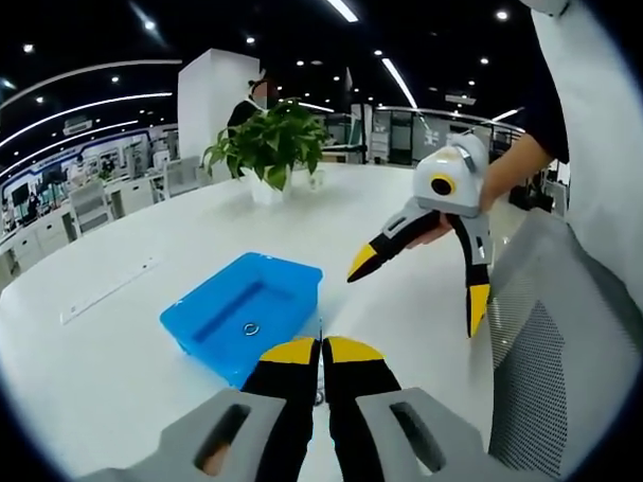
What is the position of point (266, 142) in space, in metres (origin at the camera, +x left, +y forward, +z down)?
(0.152, 0.563, -0.272)

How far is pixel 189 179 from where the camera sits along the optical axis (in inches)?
91.21

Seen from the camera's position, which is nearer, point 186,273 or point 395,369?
point 395,369

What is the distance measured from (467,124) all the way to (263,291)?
649.2 centimetres

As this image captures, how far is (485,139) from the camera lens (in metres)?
4.299

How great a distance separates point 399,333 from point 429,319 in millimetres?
49

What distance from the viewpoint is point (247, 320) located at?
25.8cm

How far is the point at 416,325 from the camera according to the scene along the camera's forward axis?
24.6 centimetres

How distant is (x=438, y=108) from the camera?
4633 millimetres

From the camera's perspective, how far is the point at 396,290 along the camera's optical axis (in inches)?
12.29

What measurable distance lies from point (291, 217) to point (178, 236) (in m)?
0.311

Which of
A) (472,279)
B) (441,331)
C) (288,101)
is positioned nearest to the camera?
(472,279)

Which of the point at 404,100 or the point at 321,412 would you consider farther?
the point at 404,100

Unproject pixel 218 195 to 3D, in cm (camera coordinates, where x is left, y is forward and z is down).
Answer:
(44.0, 87.3, -19.4)

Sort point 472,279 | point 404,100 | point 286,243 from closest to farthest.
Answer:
point 472,279
point 286,243
point 404,100

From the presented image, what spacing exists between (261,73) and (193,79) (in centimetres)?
130.2

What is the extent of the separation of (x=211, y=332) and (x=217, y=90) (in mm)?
3475

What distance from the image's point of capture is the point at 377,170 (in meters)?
1.473

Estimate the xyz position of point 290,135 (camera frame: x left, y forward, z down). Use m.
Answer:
(0.086, 0.575, -0.297)

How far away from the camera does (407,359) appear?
0.663 ft

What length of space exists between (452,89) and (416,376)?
604.9 cm

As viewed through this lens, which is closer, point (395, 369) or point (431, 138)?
point (395, 369)

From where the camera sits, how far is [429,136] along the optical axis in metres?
4.912
